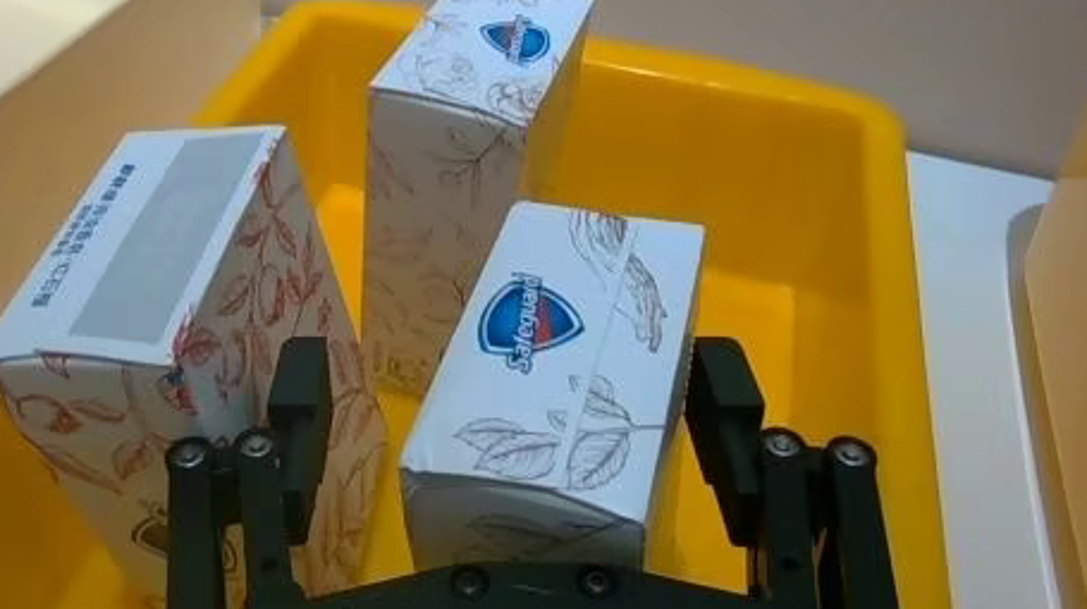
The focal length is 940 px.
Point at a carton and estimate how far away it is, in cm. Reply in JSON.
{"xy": [543, 428], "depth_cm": 13.5}
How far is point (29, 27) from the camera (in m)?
0.407
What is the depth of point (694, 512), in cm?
23.4
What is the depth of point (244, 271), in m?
0.163
